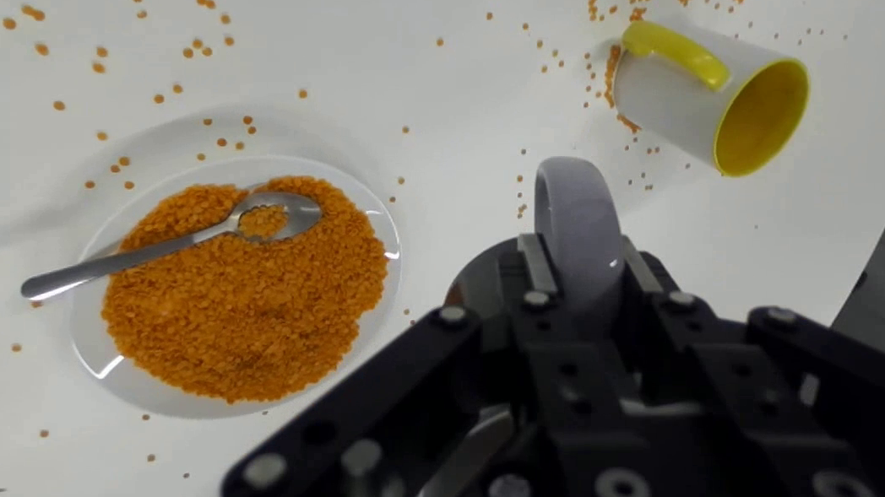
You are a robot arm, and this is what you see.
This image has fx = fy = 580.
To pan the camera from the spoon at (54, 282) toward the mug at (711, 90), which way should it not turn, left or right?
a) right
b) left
b
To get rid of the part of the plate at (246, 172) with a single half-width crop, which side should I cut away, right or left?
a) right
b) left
b
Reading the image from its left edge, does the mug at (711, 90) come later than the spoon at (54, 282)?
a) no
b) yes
b
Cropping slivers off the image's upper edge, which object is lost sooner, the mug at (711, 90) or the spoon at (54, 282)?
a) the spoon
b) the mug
b
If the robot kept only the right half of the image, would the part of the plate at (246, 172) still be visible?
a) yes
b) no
b
